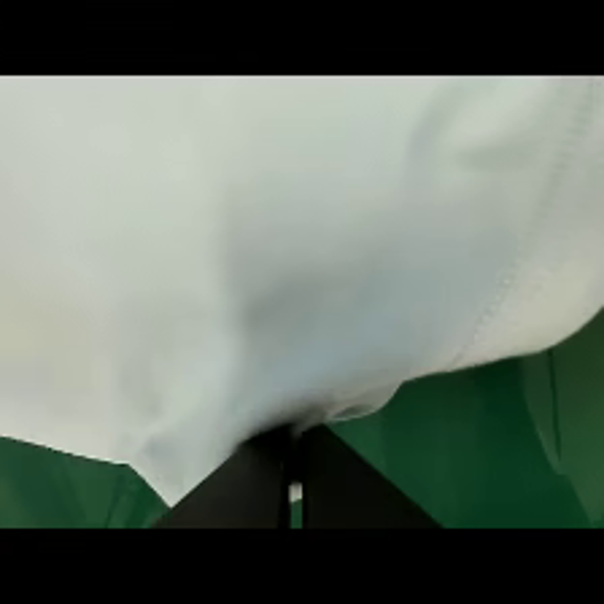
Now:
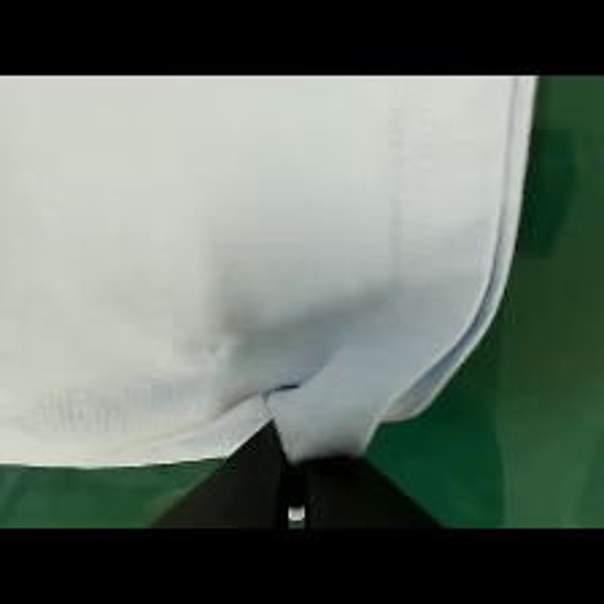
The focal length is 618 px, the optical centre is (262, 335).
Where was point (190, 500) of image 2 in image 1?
on the gripper
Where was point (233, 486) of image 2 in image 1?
on the gripper
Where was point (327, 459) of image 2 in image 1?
on the gripper
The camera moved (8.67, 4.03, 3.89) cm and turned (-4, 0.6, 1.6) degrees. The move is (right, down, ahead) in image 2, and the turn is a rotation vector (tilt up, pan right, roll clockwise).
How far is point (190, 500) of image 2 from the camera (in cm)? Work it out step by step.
Same point in image 1: it moves with the camera, so can't triangulate
Depth ≈ 11.4 cm
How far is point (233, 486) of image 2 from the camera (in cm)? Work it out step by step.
Same point in image 1: it moves with the camera, so can't triangulate
Depth ≈ 11.9 cm
